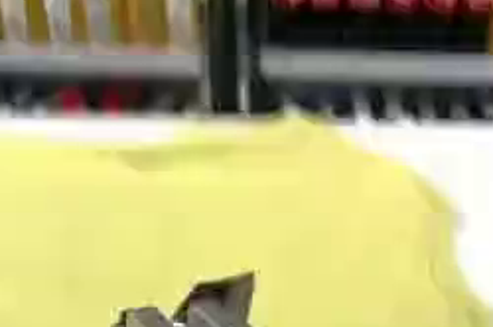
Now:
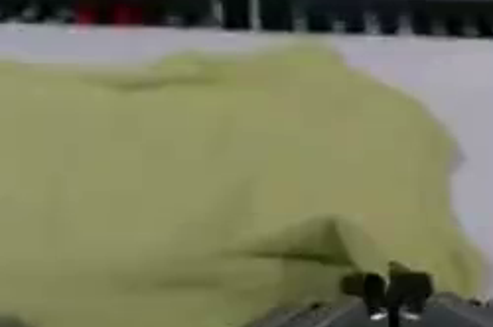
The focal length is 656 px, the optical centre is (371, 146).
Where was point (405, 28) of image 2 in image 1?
[394, 110]
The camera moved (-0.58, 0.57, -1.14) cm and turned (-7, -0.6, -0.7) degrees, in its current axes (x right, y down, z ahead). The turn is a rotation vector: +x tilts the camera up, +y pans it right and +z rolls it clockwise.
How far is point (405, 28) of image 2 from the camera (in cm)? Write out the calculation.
Same point in image 1: (394, 110)
Lens distortion: small
With the camera's turn undone = (394, 110) rotated by (7, 0.6, 0.7) degrees = (402, 29)
Parallax in x = 402 - 405 = -3 px, too small to triangulate
Depth: about 132.2 cm
